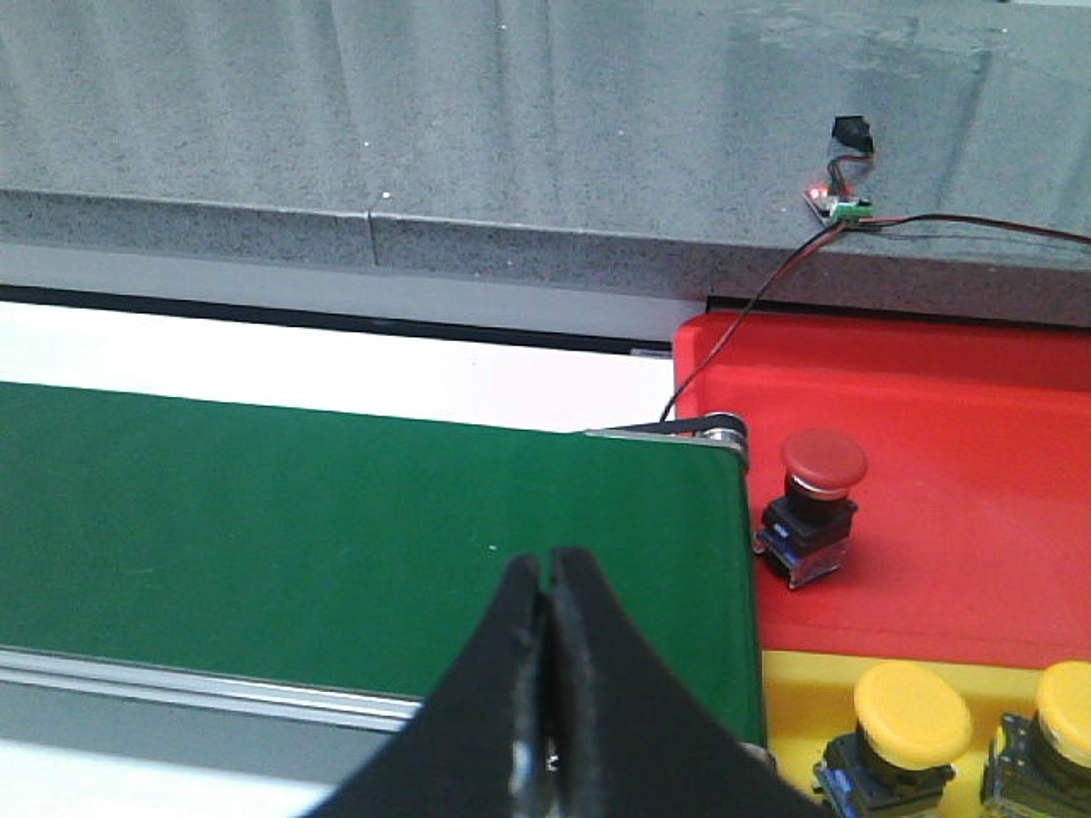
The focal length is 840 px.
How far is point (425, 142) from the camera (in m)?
0.620
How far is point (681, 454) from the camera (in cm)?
39.5
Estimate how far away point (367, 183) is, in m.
0.564
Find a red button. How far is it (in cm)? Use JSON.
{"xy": [824, 459], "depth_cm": 38.3}
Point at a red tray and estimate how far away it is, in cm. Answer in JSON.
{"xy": [967, 566], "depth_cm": 42.9}
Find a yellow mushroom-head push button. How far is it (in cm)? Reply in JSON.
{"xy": [914, 720], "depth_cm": 28.2}
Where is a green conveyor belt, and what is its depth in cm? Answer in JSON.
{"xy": [304, 546], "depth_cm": 35.1}
